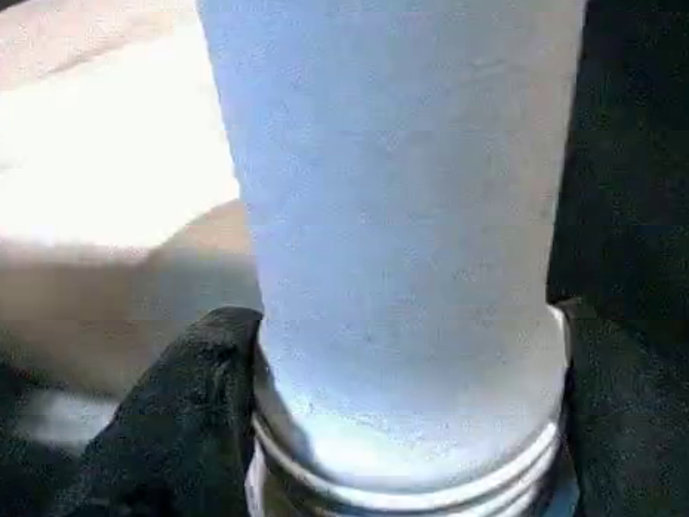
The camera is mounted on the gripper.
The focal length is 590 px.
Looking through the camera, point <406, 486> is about 3.0in away.
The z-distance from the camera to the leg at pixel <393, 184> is 2.4in.
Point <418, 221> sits 2.5in from the camera.
